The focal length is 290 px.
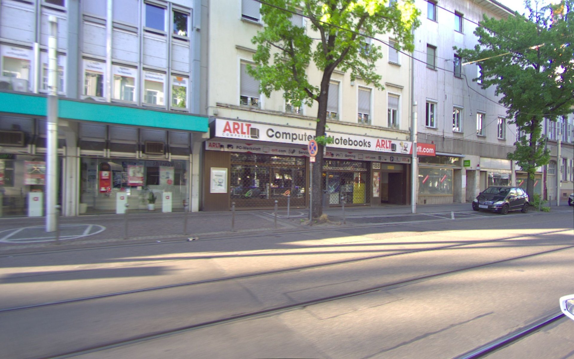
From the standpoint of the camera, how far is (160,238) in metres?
8.53

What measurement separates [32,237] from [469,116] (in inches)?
1111

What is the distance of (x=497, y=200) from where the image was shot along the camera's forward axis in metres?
17.6

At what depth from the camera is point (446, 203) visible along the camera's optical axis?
21893 millimetres

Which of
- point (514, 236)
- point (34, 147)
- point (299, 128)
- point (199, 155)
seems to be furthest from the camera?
point (299, 128)

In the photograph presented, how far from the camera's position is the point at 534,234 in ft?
31.1

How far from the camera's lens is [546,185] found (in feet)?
105

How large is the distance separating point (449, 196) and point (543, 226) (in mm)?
12073

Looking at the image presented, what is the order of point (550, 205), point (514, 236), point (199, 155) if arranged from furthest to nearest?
point (550, 205) > point (199, 155) > point (514, 236)

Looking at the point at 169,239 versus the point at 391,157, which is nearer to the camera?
the point at 169,239

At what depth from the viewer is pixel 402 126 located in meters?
20.4

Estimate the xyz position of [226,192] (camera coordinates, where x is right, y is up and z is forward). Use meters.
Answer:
(-3.03, -0.52, 14.22)

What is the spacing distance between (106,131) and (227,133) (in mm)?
5003

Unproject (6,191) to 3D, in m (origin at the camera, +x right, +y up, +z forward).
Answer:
(-12.86, -0.44, 13.38)

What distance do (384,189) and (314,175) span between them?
12164 mm

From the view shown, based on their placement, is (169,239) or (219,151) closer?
(169,239)

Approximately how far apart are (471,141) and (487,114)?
252 centimetres

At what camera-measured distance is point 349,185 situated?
61.5ft

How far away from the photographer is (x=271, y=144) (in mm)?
14798

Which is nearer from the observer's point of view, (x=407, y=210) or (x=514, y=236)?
(x=514, y=236)

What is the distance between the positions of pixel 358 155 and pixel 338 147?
11.6 ft

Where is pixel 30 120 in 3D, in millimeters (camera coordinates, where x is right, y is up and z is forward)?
(-7949, 1816, 9036)

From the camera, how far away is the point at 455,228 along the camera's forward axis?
10603 millimetres
